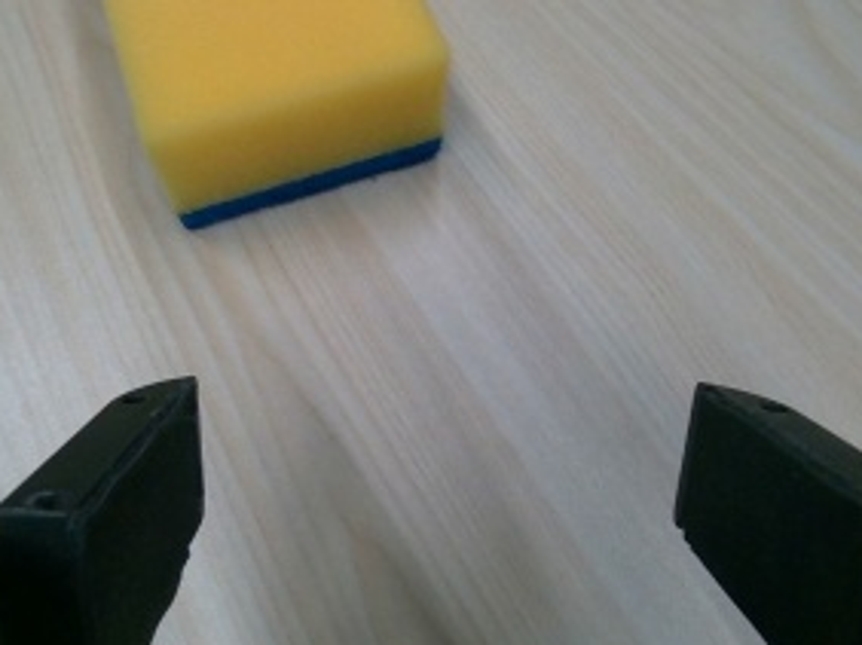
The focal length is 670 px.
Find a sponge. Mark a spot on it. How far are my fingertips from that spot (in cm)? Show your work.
Where the fingertips would meet: at (427, 405), depth ≈ 11.2 cm
Sponge: at (282, 87), depth ≈ 14.0 cm
Ahead = object depth - fingertip depth = 14.0 - 11.2 = 2.8 cm
Right of the fingertips ≈ -2.8 cm
Down from the fingertips ≈ -6.6 cm
Straight-line distance = sqrt(ahead^2 + right^2 + down^2) = sqrt(2.8^2 + (-2.8)^2 + (-6.6)^2) = 7.7 cm
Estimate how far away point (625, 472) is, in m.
0.144
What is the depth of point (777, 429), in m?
0.074
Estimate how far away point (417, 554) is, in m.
0.138
